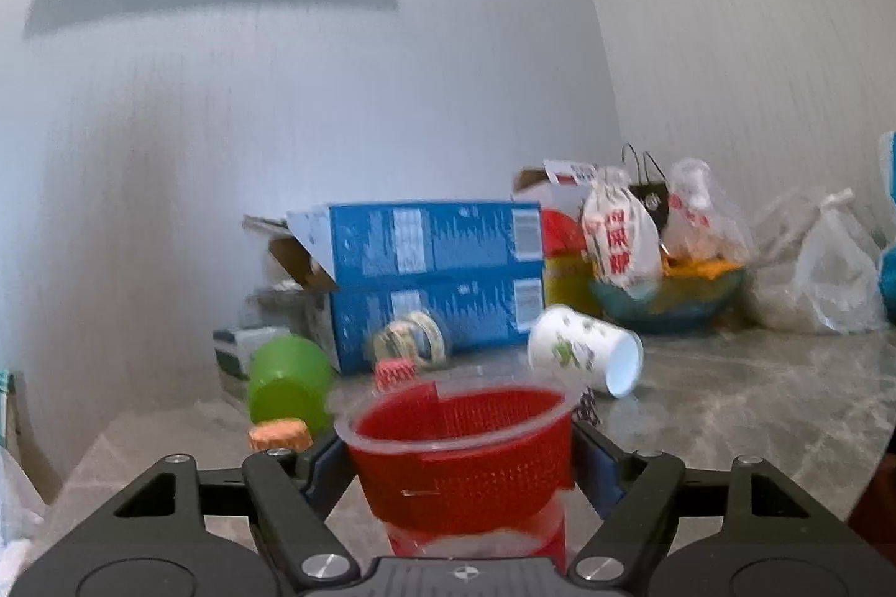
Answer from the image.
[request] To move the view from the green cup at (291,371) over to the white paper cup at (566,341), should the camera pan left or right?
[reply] right
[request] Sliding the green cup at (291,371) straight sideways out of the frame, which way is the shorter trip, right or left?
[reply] left
